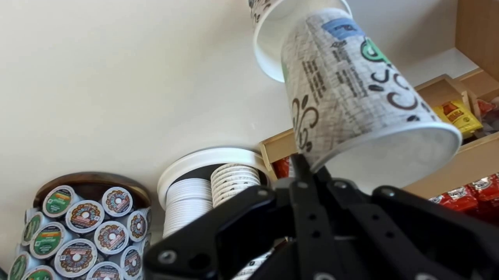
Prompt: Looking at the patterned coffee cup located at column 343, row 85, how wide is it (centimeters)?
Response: 7.1 cm.

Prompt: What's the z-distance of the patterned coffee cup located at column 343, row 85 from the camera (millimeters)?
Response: 153 mm.

